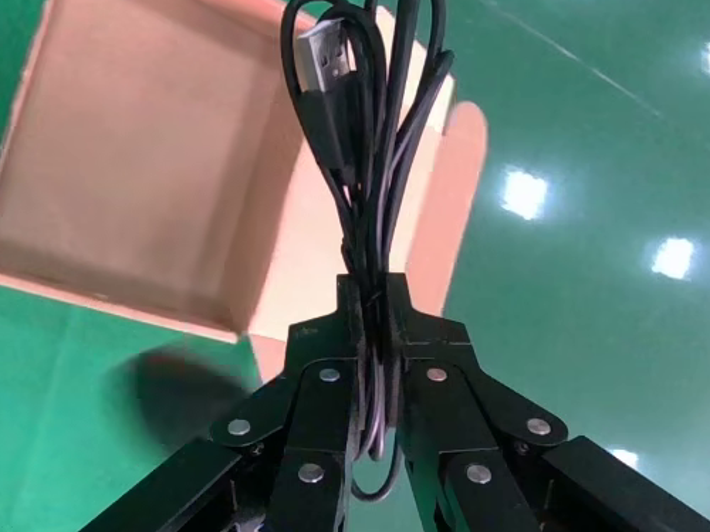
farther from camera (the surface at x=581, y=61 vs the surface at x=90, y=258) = surface at x=581, y=61
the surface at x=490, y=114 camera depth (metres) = 0.592
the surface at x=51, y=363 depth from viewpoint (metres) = 0.400
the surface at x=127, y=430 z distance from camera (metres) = 0.428
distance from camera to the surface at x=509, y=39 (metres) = 0.599
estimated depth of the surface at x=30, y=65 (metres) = 0.380
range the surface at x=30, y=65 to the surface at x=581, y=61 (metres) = 0.522
